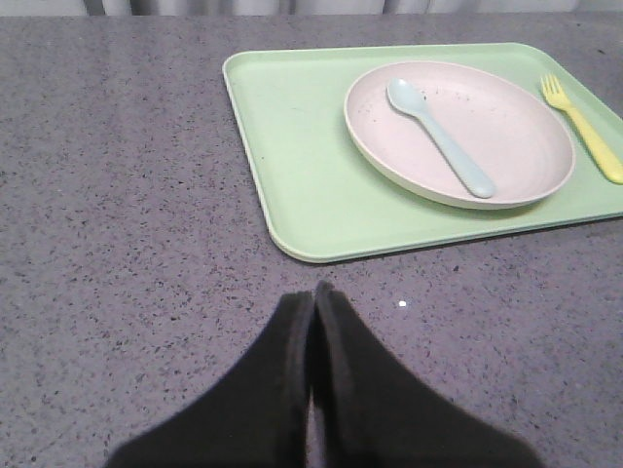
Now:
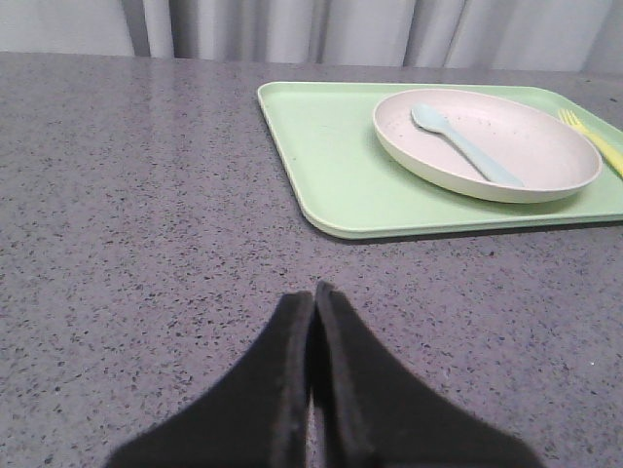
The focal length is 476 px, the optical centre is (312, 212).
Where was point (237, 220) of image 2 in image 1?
[202, 243]
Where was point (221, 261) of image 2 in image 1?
[187, 297]
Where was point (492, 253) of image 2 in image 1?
[456, 268]
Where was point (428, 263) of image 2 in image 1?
[393, 285]
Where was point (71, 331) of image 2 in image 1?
[42, 392]
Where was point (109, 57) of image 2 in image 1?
[59, 18]
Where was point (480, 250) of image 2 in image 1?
[445, 264]
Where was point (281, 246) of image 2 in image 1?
[248, 273]
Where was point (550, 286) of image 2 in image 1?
[509, 305]
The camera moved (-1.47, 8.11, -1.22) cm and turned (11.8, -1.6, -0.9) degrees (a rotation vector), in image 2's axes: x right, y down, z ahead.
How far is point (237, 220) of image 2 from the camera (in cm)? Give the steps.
In image 1: (202, 243)
Lens distortion: small
Corrected for the turn = (202, 243) rotated by (-11.8, 1.6, 0.9) degrees = (211, 342)
Disparity in y = 342 - 220 = 122 px
Pixels from centre = 342 - 212 = 130 px
Depth = (focal length * move down - pixels from centre * move ahead) / disparity = (476 * 8.11 - 130 * (-1.22)) / 122 = (3860.36 - (-158.6)) / 122 = 4018.96 / 122 = 32.9 cm
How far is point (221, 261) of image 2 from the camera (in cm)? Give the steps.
In image 1: (187, 297)
Lens distortion: small
Corrected for the turn = (187, 297) rotated by (-11.8, 1.6, 0.9) degrees = (192, 401)
Disparity in y = 401 - 261 = 140 px
Pixels from centre = 401 - 212 = 189 px
Depth = (focal length * move down - pixels from centre * move ahead) / disparity = (476 * 8.11 - 189 * (-1.22)) / 140 = (3860.36 - (-230.58)) / 140 = 4090.94 / 140 = 29.2 cm
